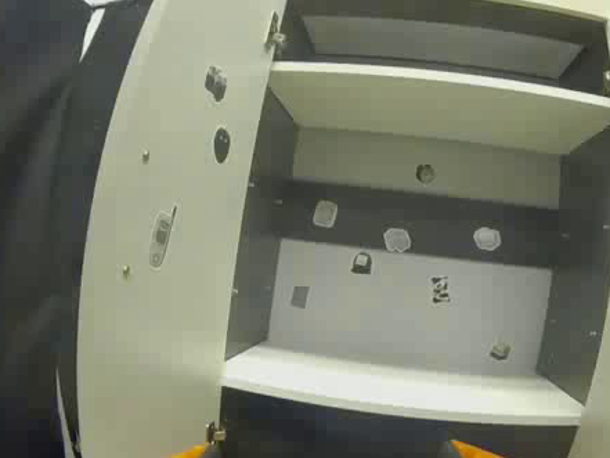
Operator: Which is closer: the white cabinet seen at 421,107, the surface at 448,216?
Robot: The white cabinet seen at 421,107
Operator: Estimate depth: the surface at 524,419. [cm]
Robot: 44.2 centimetres
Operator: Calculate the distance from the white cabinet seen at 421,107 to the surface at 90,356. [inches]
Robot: 22.6 inches
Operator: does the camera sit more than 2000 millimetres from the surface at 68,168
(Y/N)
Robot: N
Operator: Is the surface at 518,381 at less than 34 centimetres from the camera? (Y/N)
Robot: N
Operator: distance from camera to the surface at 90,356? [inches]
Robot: 11.0 inches
